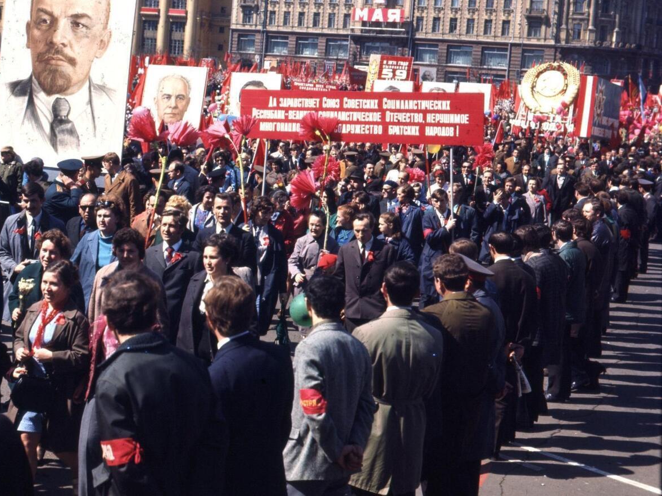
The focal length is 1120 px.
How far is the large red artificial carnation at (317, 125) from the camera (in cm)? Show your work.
Endpoints: (299, 127), (340, 127)
Physical size ≈ 38.5 cm
Size in the image = 340 - 299 = 41 px
Distance from the camera = focal length · physical size / size in the image = 1120 · 38.5 / 41 = 1051.7 cm
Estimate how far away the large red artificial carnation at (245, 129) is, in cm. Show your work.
Endpoints: (257, 120), (236, 146)
Physical size ≈ 33.7 cm
Size in the image = √((257 - 236)² + (146 - 120)²) = 33 px
Distance from the camera = focal length · physical size / size in the image = 1120 · 33.7 / 33 = 1143.8 cm
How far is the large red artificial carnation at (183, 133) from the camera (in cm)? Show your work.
Endpoints: (167, 133), (199, 133)
Physical size ≈ 30.2 cm
Size in the image = 199 - 167 = 32 px
Distance from the camera = focal length · physical size / size in the image = 1120 · 30.2 / 32 = 1057.0 cm
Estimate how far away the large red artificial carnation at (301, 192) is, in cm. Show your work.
Endpoints: (304, 169), (304, 210)
Physical size ≈ 34.6 cm
Size in the image = 210 - 169 = 41 px
Distance from the camera = focal length · physical size / size in the image = 1120 · 34.6 / 41 = 945.2 cm
